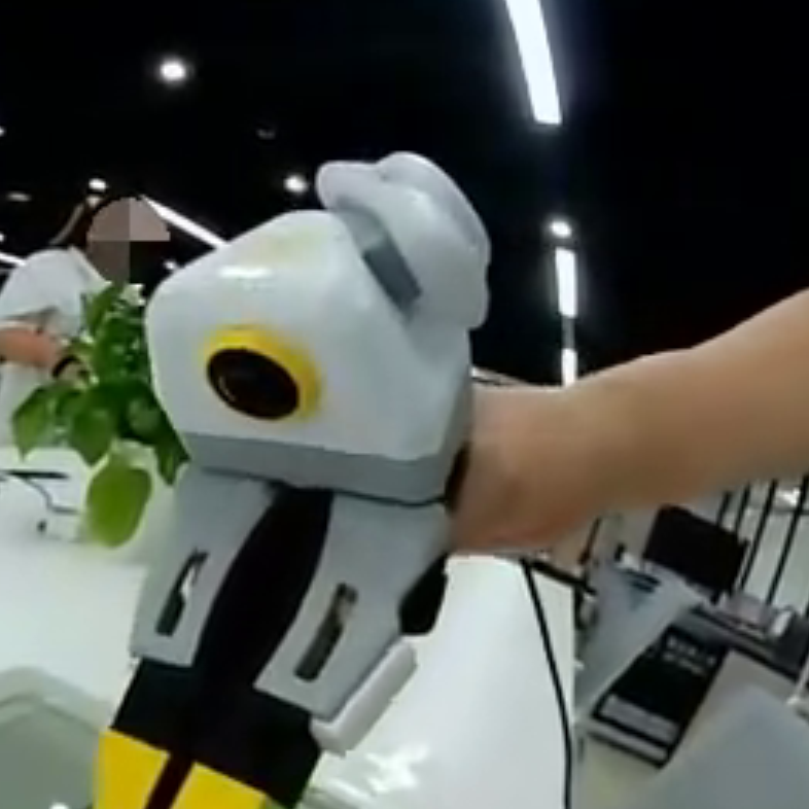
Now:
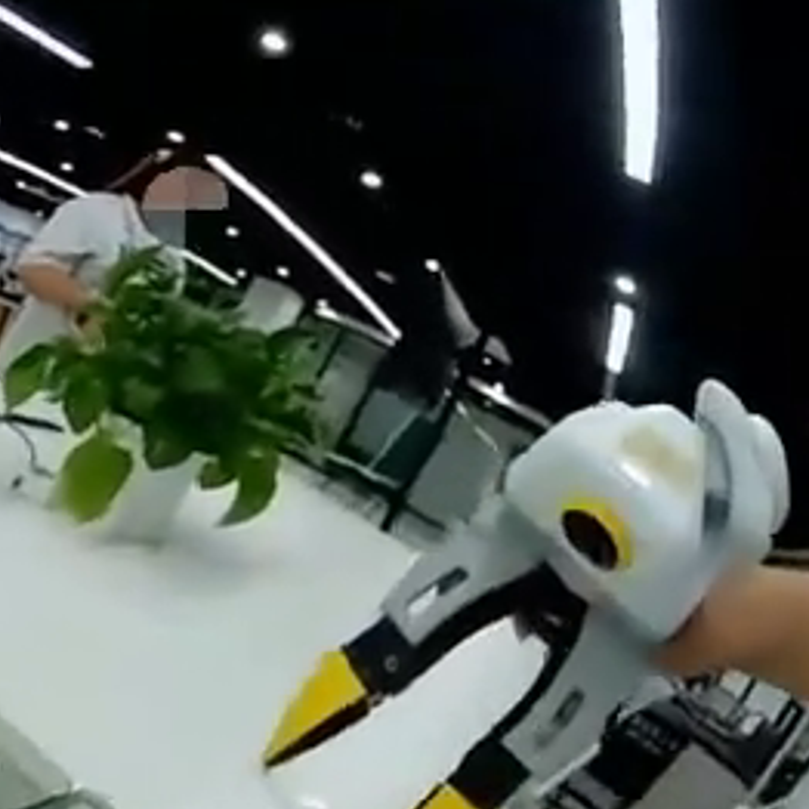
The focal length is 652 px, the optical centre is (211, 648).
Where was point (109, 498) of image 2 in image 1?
[136, 518]
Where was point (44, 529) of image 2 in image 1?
[80, 558]
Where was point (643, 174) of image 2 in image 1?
[552, 116]
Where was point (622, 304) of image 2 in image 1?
[562, 249]
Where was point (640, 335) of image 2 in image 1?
[586, 275]
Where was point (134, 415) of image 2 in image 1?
[141, 437]
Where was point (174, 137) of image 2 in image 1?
[97, 185]
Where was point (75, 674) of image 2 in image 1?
hidden
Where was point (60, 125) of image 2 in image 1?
out of view
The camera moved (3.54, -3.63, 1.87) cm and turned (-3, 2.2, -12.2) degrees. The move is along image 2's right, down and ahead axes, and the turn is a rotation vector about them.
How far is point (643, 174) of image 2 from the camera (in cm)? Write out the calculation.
Match in image 1: (552, 116)
Lens distortion: too large to triangulate
Depth by eye ≈ 200.4 cm
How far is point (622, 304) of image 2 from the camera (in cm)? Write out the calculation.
Match in image 1: (562, 249)
Lens distortion: too large to triangulate
Depth by eye ≈ 330.1 cm
